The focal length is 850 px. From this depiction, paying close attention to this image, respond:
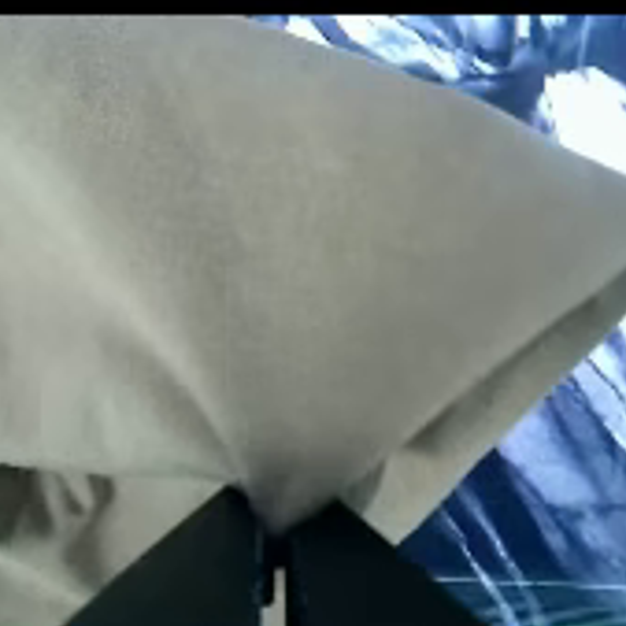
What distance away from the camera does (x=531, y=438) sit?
24.7 cm

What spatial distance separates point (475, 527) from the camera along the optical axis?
0.26m

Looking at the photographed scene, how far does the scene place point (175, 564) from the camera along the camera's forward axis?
11.0 centimetres

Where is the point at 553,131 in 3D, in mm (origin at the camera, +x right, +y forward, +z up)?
(59, 219, 45)

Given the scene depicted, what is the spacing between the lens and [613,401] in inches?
9.34

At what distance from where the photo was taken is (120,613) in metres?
0.10

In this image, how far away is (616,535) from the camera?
0.25 meters

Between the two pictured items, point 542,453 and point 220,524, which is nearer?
point 220,524

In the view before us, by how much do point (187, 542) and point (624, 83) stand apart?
15.6 cm

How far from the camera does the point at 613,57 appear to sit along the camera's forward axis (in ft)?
0.69

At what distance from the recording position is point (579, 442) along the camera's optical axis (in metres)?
0.24

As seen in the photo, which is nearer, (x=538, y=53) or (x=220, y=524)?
(x=220, y=524)

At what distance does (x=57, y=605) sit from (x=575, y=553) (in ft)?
0.51

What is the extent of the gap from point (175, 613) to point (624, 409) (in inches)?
6.81

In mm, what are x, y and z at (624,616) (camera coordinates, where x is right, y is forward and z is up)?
(93, 257, -91)

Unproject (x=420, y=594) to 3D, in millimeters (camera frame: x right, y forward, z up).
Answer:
(14, 107, -36)

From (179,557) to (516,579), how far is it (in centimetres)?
17.7

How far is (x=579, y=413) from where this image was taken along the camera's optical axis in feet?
0.79

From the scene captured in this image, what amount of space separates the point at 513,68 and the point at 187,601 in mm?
163
